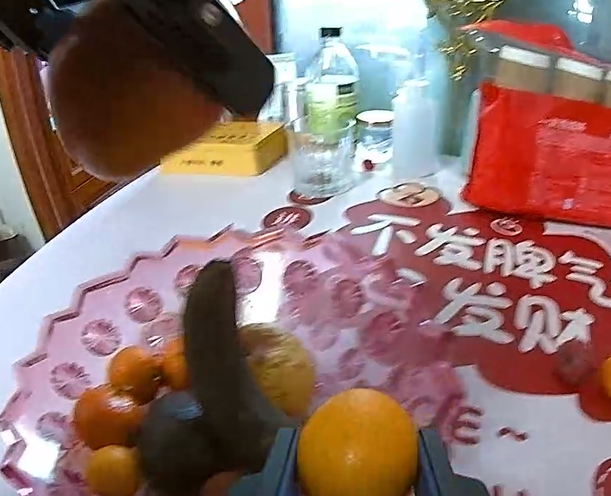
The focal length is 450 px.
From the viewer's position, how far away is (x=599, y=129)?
0.40m

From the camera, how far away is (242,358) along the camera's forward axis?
0.22 m

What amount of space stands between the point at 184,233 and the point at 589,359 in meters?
0.43

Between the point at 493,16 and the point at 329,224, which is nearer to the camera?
the point at 329,224

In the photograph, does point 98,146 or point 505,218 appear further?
point 505,218

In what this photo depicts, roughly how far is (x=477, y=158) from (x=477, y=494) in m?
0.46

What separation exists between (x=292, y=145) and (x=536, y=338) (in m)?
0.36

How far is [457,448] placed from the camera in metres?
0.24

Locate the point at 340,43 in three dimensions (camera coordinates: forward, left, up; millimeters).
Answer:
(581, -42, 292)

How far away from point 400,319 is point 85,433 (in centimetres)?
20.5

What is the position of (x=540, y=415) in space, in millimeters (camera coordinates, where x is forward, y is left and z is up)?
(257, -161, -111)

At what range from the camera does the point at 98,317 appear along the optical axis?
30.3 cm

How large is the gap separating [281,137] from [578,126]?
0.41 m

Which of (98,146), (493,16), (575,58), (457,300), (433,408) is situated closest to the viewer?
(98,146)

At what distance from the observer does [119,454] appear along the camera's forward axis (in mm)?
203

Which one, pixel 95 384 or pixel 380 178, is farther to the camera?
pixel 380 178

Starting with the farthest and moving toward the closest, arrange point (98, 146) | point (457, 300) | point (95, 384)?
point (457, 300)
point (95, 384)
point (98, 146)

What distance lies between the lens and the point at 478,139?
1.545 ft

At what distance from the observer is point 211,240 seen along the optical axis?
0.35m

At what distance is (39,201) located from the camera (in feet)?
3.86

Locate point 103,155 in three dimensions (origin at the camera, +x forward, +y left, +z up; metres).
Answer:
(0.118, 0.059, 0.029)

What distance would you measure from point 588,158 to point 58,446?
21.77 inches

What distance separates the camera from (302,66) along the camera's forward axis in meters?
0.71
